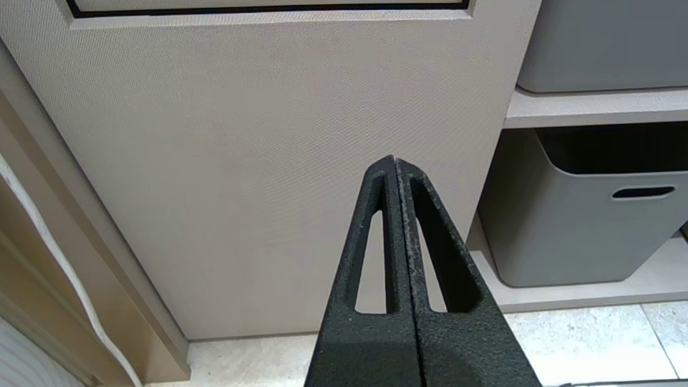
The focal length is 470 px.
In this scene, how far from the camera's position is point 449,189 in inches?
19.96

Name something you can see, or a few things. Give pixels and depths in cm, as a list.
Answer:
- bin (583, 225): 63.0 cm

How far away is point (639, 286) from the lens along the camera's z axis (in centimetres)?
78.4

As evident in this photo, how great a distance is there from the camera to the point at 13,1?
32.0 cm

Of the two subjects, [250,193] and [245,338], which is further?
[245,338]

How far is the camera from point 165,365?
70.1 centimetres

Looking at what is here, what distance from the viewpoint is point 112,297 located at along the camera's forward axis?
1.767 ft

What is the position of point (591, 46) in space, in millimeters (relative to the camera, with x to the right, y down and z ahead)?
(229, -136, 425)

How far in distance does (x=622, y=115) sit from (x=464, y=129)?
0.562 ft

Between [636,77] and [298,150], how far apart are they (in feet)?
1.13

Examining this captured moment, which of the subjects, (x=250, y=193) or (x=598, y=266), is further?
(x=598, y=266)

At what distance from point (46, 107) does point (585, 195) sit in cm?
58.5

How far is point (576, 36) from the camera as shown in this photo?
0.41 metres

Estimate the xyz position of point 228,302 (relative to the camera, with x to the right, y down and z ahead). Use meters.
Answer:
(-0.165, 0.154, 0.665)

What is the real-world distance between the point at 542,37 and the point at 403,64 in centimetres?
14.3

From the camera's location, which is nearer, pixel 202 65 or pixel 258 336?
pixel 202 65

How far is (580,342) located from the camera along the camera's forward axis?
75.9 cm

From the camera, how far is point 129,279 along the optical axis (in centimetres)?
55.0
